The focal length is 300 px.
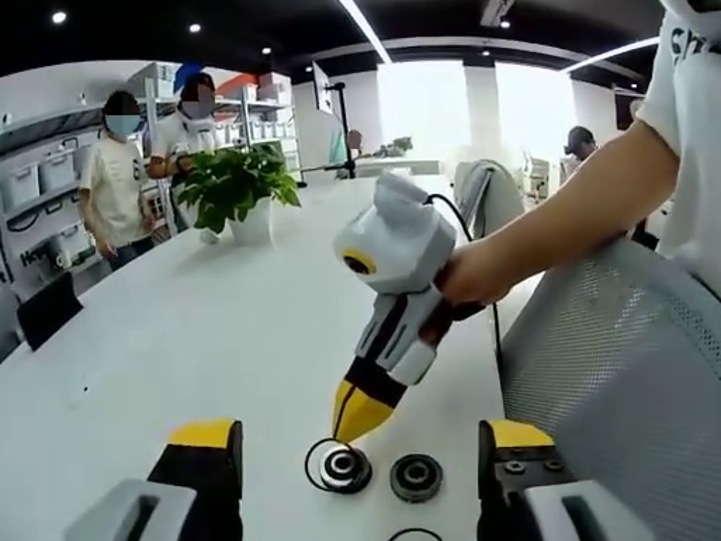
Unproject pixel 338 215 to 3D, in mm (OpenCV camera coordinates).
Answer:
(-81, -197, 1051)

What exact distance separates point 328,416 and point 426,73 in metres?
6.30

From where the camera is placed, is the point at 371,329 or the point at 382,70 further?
the point at 382,70

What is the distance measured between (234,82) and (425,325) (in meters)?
5.18

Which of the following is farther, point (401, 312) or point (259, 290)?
point (259, 290)

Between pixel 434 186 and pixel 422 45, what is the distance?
15.687ft

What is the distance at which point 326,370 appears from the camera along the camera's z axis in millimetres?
341

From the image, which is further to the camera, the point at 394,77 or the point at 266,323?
the point at 394,77

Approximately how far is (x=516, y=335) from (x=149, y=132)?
2944 mm

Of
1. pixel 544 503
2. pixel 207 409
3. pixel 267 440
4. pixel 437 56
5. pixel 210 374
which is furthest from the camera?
pixel 437 56

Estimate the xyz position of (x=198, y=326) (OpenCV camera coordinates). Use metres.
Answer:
(-0.281, 0.093, 0.454)

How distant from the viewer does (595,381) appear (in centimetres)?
18.1

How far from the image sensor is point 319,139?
17.767 ft

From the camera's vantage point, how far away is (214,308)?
0.51 m

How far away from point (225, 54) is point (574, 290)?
4984mm

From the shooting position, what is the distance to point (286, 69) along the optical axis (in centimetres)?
475.1

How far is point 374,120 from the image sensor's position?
5.37m

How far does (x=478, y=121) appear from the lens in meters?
4.99

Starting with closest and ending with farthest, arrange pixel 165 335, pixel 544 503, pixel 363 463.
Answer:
pixel 544 503
pixel 363 463
pixel 165 335

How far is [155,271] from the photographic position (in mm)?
756

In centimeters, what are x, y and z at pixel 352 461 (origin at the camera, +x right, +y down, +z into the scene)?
(-0.8, 15.4, 20.4)

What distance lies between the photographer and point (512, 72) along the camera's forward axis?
14.506 ft

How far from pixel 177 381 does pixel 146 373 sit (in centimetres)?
7.4
